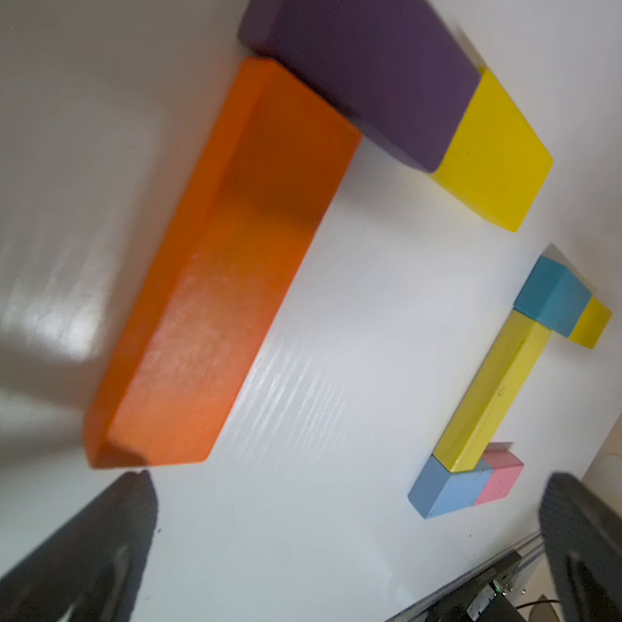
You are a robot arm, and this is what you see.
<question>After a 30 centimetres push forward along its pointing axis, is the end effector still shy of the magenta block near column 509, row 466?
(a) Yes (b) No</question>
<answer>b</answer>
<question>Can you tell me how I should move the hand, sideways, vertically and forward or back, to get to the purple block near column 340, row 17?
(a) left 0 centimetres, down 9 centimetres, forward 3 centimetres (b) left 0 centimetres, up 9 centimetres, forward 3 centimetres</question>
<answer>b</answer>
<question>Please report the up or down distance, in the wrist camera image, between the gripper's pointing line and the orange block near column 279, row 151.
(a) up 7 centimetres (b) down 7 centimetres</question>
<answer>a</answer>
<question>What is the remaining forward travel for the fingers to reach the light blue block near column 553, row 297?
(a) 12 centimetres (b) 8 centimetres</question>
<answer>a</answer>
<question>How far back from the lens is the orange block near column 279, row 151?
(a) 4 centimetres (b) 9 centimetres</question>
<answer>b</answer>
